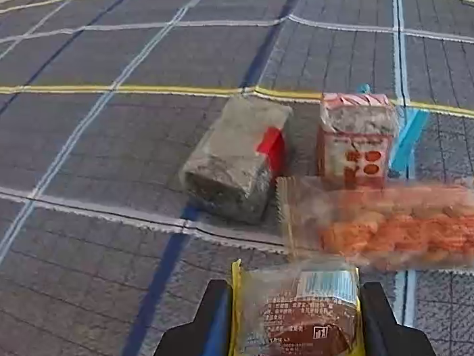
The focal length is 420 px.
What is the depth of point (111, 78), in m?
0.303
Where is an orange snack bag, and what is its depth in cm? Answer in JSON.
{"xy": [398, 227], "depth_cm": 16.8}
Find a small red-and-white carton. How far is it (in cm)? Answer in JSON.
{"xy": [356, 141], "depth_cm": 17.4}
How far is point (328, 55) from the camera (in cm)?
30.3
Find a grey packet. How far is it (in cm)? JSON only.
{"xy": [234, 159], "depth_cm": 19.0}
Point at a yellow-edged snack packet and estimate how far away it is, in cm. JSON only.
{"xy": [304, 321], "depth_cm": 10.4}
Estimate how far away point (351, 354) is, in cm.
10.3
